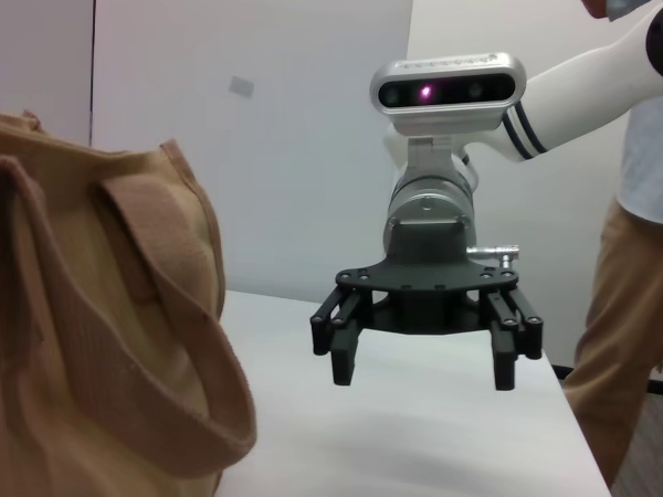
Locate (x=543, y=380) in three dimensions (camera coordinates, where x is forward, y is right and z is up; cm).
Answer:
(72.1, 22.4, -14.0)

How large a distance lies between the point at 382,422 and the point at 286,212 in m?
0.420

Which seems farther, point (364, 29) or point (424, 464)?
point (364, 29)

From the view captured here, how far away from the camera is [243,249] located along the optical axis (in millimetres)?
941

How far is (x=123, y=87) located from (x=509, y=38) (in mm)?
1265

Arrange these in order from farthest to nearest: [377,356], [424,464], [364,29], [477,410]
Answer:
[364,29] > [377,356] > [477,410] > [424,464]

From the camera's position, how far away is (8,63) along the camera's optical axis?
72.6 cm

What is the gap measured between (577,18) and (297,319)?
140.1cm

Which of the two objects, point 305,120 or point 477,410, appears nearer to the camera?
point 477,410

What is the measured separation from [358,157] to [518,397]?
38.6cm

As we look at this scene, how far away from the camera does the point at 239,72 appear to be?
89.0cm

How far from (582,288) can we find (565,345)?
0.184m

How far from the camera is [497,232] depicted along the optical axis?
6.835ft

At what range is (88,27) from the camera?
0.883 m

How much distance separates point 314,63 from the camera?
2.870 ft

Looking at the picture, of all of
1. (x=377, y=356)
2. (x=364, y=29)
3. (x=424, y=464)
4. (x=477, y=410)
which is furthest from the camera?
(x=364, y=29)

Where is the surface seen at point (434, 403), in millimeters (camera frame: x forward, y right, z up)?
(630, 96, -145)

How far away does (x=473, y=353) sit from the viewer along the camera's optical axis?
0.768 m

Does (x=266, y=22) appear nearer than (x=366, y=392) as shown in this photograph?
No

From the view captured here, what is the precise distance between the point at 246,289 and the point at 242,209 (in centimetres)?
11.6

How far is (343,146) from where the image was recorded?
2.946 ft

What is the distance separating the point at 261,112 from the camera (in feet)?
2.954

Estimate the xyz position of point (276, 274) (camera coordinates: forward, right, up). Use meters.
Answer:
(0.943, -0.077, -0.037)
